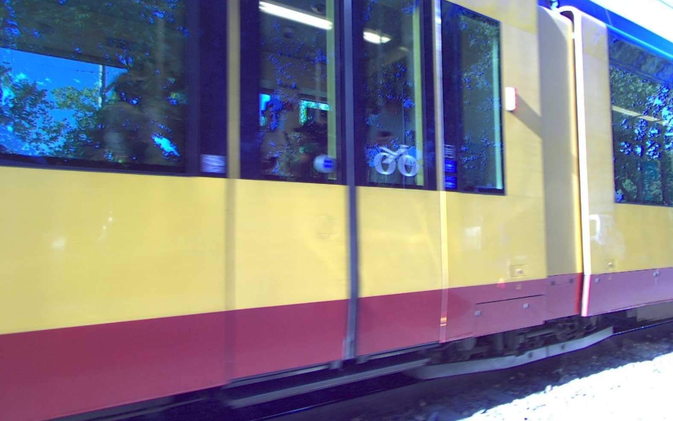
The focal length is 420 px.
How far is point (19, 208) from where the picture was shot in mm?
1668

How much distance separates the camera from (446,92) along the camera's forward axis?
302cm

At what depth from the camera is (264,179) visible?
227 cm

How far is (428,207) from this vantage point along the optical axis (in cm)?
294

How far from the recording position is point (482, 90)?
143 inches

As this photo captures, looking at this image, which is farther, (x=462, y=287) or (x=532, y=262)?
(x=532, y=262)

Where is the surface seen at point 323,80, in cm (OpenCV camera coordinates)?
(-8, -75, 253)

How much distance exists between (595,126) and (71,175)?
446 cm

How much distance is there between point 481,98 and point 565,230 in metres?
1.43

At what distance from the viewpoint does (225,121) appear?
7.05 ft

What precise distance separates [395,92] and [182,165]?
1615mm

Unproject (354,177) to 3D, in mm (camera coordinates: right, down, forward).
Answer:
(107, -196, 2599)

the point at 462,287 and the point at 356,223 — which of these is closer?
the point at 356,223

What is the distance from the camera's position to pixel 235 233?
2155 millimetres

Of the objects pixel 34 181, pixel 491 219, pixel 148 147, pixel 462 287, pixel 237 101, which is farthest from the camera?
pixel 491 219

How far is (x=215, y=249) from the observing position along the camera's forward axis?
82.4 inches

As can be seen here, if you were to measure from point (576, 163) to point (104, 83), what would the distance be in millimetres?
4089

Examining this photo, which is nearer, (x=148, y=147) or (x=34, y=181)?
(x=34, y=181)

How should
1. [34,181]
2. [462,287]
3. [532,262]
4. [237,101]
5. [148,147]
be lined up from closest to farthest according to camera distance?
[34,181] → [148,147] → [237,101] → [462,287] → [532,262]

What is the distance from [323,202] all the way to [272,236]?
15.2 inches

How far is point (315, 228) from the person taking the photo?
2425 mm

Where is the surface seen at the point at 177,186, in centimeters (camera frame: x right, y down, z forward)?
(-78, -12, 202)

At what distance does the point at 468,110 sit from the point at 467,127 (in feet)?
0.46
